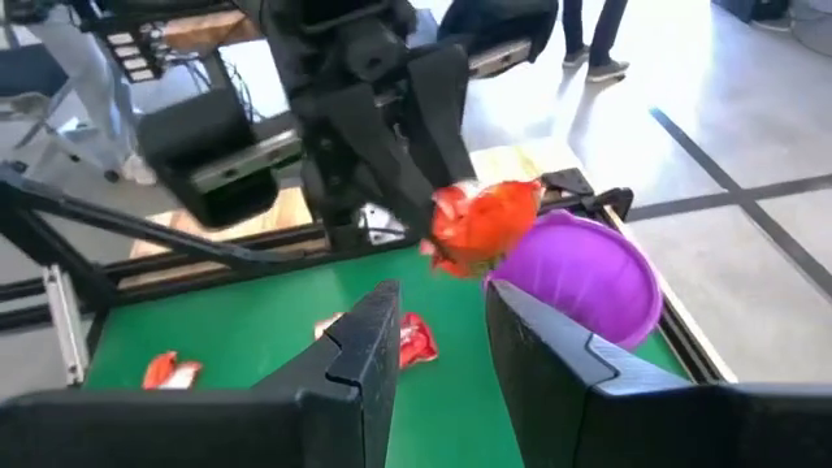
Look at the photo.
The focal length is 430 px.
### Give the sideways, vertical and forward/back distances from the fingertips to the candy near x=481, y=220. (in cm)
right: 1.2 / up: 1.0 / forward: 3.6

